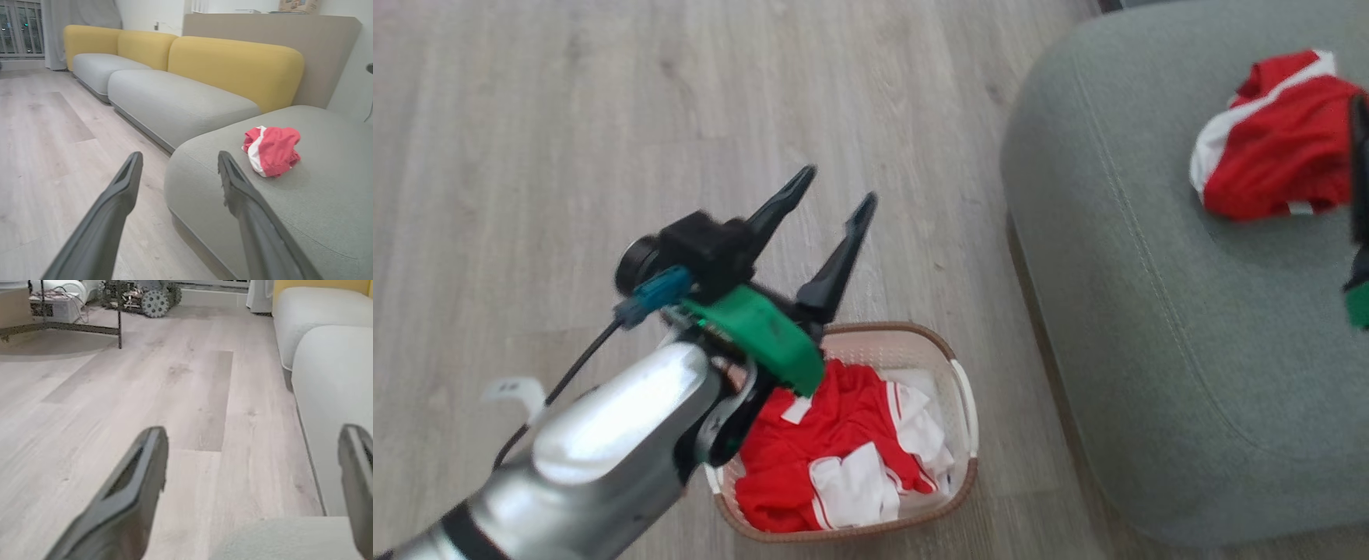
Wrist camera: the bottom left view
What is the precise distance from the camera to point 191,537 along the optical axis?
3.547 feet

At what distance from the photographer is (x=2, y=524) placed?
1139 millimetres

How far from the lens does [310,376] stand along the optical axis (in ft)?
4.454

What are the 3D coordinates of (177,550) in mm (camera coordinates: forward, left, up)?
(1042, 15, -293)

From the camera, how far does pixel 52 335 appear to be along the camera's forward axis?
8.908 ft

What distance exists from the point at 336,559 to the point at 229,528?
0.627 metres

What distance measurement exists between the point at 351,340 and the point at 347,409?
0.546 meters

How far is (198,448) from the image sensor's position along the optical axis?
147.3cm

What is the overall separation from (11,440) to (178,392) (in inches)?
26.99

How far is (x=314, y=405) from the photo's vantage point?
1.234 meters

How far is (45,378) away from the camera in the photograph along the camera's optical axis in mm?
2054

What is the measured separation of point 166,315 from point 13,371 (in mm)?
1479

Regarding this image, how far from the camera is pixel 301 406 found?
144.5 cm

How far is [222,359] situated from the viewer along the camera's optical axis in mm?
2342

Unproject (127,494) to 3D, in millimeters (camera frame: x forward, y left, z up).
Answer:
(101, 12, -16)

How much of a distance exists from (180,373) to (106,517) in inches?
81.21

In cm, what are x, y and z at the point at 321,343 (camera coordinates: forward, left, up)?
(143.3, -46.1, 25.7)

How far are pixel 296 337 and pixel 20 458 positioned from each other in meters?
1.128
